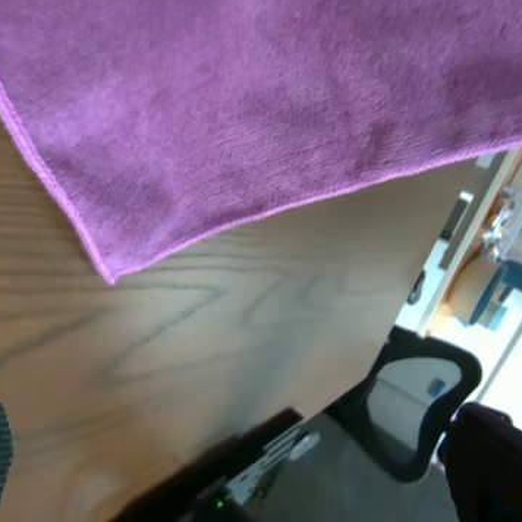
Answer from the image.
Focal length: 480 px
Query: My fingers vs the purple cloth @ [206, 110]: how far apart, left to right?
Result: Lining my fingers up with the purple cloth @ [206, 110] takes a sideways move of 0.7 centimetres to the left.
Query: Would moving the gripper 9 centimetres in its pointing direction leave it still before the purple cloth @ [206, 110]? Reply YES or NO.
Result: YES
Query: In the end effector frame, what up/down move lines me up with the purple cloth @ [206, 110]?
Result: The tool-frame vertical offset from the gripper line to the purple cloth @ [206, 110] comes out to 3.7 centimetres up.
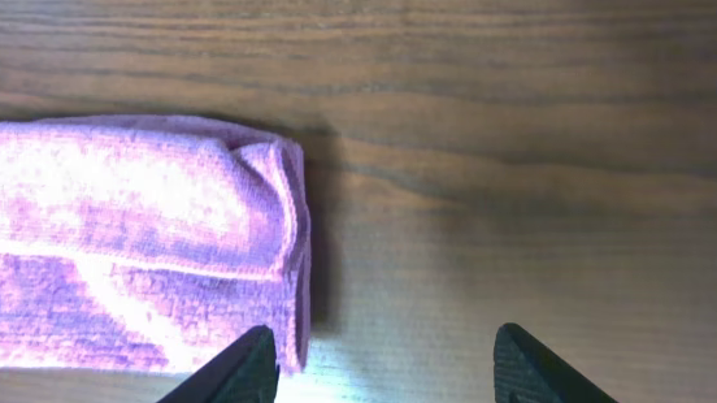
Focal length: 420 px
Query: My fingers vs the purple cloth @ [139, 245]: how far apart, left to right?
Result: Lining my fingers up with the purple cloth @ [139, 245] takes a sideways move of 9.8 centimetres to the left.
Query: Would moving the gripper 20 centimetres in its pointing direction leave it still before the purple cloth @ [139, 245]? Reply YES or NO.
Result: NO
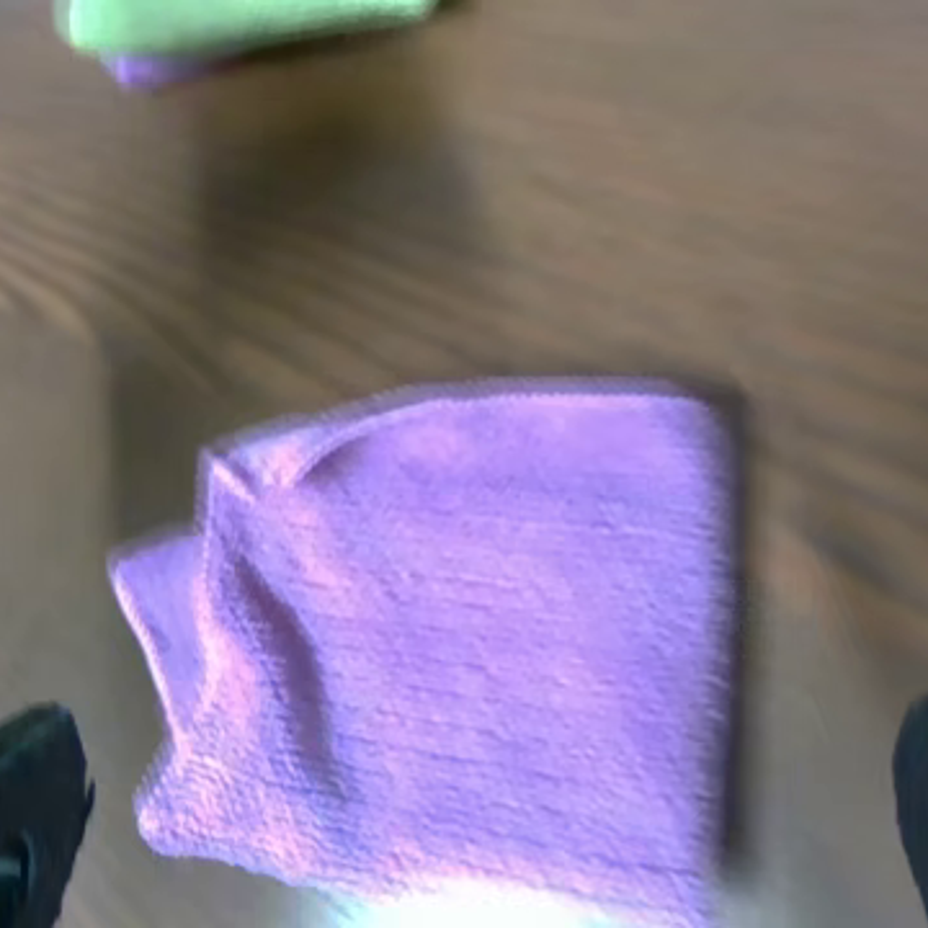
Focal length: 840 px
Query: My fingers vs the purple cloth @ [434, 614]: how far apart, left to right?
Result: Lining my fingers up with the purple cloth @ [434, 614] takes a sideways move of 1.1 centimetres to the left.
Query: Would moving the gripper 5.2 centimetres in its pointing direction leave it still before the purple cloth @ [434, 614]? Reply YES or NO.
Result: YES
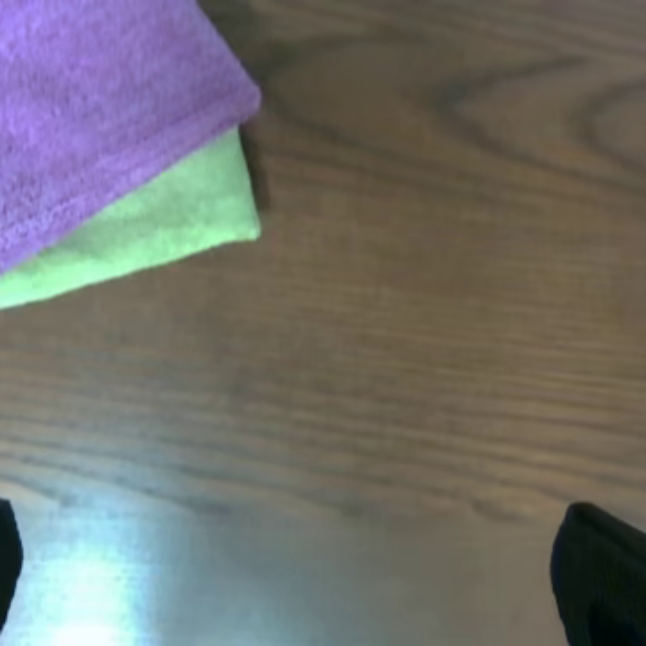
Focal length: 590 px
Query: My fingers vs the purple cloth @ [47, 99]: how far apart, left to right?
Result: Lining my fingers up with the purple cloth @ [47, 99] takes a sideways move of 9.8 centimetres to the left.
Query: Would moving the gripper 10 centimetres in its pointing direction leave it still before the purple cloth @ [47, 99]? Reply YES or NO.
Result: YES
